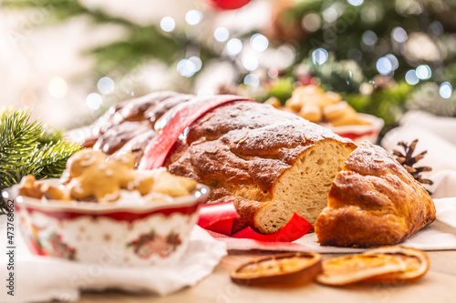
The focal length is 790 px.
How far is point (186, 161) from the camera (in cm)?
61.8
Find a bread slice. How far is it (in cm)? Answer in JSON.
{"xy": [373, 202], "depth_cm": 55.3}
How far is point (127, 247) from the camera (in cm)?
47.7
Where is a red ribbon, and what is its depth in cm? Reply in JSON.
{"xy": [179, 127], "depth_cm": 63.7}
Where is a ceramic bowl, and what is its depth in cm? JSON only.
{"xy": [109, 227], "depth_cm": 46.9}
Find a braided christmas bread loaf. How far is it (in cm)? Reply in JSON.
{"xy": [264, 166], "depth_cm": 58.9}
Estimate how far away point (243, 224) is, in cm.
59.0
